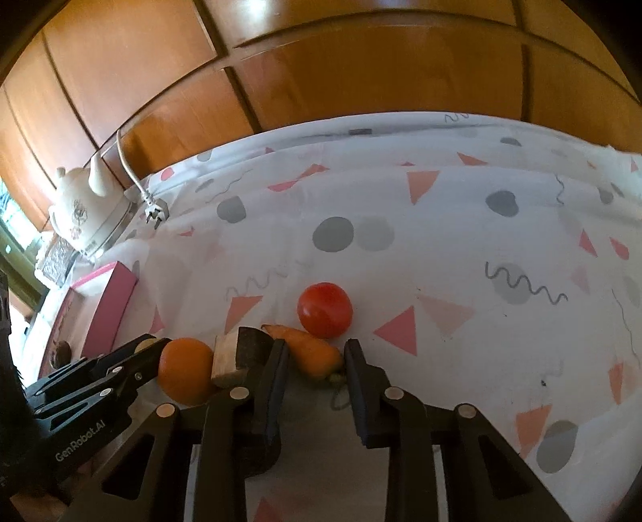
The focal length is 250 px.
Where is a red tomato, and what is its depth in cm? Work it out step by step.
Location: (324, 308)
Edge pixels: (316, 284), (333, 336)
Size in pixels = √((333 − 316)² + (336 − 284)²) = 55 px
Actual size ≈ 2.9 cm
Distance = focal length × actual size ÷ size in pixels = 250 × 2.9 ÷ 55 = 13.2 cm
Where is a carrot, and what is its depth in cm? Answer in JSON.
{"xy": [317, 357], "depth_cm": 11.1}
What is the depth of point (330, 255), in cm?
16.9
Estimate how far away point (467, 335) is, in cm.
11.2
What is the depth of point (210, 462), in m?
0.046
